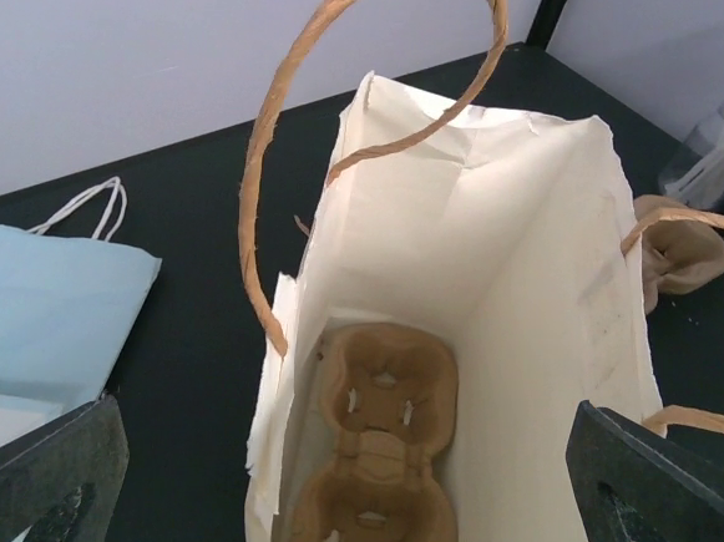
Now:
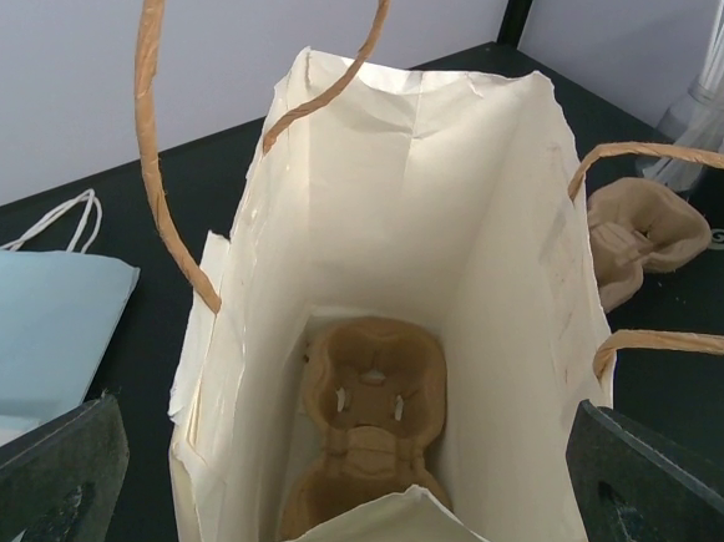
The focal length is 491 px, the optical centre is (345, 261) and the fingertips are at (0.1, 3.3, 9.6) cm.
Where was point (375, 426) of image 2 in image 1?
[385, 431]
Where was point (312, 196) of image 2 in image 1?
[351, 208]
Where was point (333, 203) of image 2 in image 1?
[371, 218]
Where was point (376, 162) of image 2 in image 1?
[423, 185]
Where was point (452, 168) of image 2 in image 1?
[496, 198]
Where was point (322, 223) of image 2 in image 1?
[356, 234]
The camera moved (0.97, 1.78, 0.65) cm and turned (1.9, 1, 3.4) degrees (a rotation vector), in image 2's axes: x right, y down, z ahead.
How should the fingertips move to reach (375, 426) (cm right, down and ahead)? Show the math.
In image 1: (385, 431)
Lens distortion: small
With the camera's turn undone = (385, 431) rotated by (-1.9, -1, -3.4) degrees = (387, 447)
Disparity in y = 447 - 426 = 21 px
Pixels from centre = 447 - 261 = 186 px
Depth = (focal length * move down - pixels from centre * move ahead) / disparity = (491 * 1.78 - 186 * 0.65) / 21 = (873.98 - 120.9) / 21 = 753.08 / 21 = 35.9 cm
Right of the camera = (x - centre x) * depth / focal length = (375 - 345) * 35.9 / 491 = 2.2 cm
Down from the camera = (y - centre y) * depth / focal length = (426 - 261) * 35.9 / 491 = 12.1 cm
From the fingertips = (right, down, depth) - fingertips = (2.2, 12.1, 35.9) - (0.1, 3.3, 9.6) = (2.1, 8.8, 26.3) cm
Between the fingers? no
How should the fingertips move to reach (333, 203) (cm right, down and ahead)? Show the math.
In image 1: (371, 218)
Lens distortion: small
With the camera's turn undone = (371, 218) rotated by (-1.9, -1, -3.4) degrees = (360, 233)
Disparity in y = 233 - 203 = 30 px
Pixels from centre = 233 - 261 = -28 px
Depth = (focal length * move down - pixels from centre * move ahead) / disparity = (491 * 1.78 - (-28) * 0.65) / 30 = (873.98 - (-18.2)) / 30 = 892.18 / 30 = 29.7 cm
Right of the camera = (x - centre x) * depth / focal length = (333 - 345) * 29.7 / 491 = -0.7 cm
Down from the camera = (y - centre y) * depth / focal length = (203 - 261) * 29.7 / 491 = -3.5 cm
From the fingertips = (right, down, depth) - fingertips = (-0.7, -3.5, 29.7) - (0.1, 3.3, 9.6) = (-0.8, -6.8, 20.1) cm
Between the fingers? no
